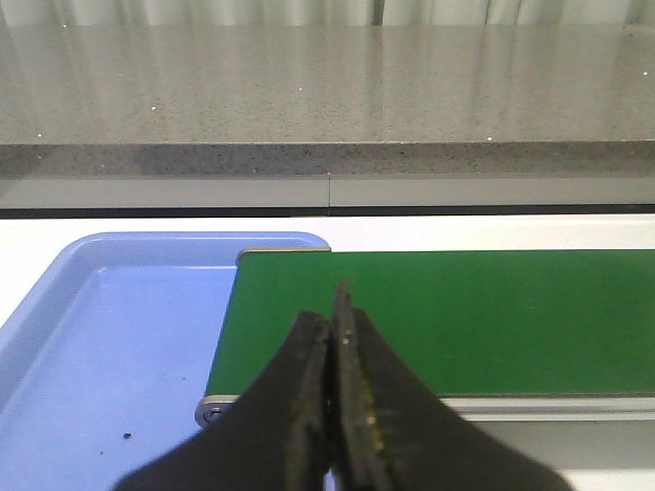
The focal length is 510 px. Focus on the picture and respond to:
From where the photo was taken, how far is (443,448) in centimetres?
6.7

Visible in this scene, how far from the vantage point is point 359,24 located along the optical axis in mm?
1090

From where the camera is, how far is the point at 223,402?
1.015 feet

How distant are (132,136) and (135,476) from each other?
0.569 m

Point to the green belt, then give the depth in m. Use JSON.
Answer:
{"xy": [455, 312], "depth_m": 0.373}

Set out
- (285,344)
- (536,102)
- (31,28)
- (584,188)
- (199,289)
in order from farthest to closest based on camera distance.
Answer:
(31,28)
(536,102)
(584,188)
(199,289)
(285,344)

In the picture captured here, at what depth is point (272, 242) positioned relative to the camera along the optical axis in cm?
52.0

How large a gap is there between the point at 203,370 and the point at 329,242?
0.681 feet

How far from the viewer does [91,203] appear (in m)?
0.608

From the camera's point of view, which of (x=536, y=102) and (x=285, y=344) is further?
(x=536, y=102)

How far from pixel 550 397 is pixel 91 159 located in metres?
0.506

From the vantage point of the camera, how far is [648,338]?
347mm

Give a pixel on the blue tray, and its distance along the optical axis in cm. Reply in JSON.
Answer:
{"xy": [109, 354], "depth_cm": 43.0}

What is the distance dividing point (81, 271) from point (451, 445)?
1.662 feet

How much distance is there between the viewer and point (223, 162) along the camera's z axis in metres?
0.574

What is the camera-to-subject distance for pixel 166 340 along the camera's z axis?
17.44 inches

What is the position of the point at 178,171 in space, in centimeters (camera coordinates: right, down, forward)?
(-16.9, -8.3, 58.1)

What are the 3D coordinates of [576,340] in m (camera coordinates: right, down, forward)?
(0.166, 0.063, 0.348)

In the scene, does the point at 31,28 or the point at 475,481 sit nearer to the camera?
the point at 475,481
